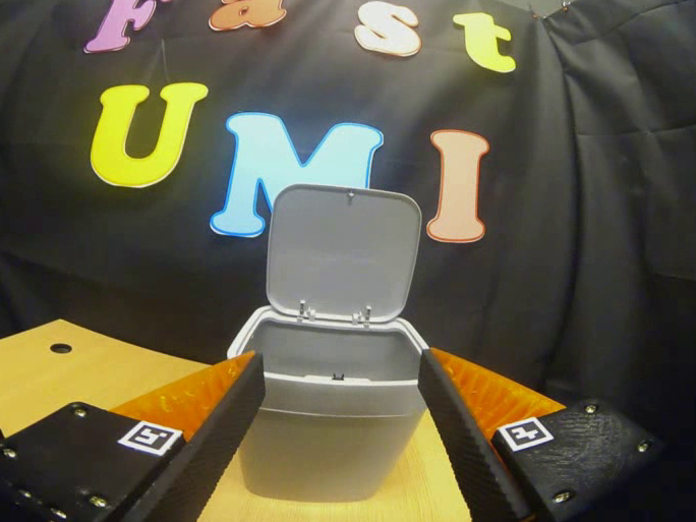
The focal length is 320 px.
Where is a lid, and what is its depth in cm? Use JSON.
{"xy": [345, 230], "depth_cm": 40.7}
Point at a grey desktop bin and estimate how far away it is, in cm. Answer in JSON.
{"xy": [327, 439], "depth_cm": 23.2}
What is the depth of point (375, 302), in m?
0.427
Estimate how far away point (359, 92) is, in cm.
71.0
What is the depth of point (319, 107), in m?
0.693
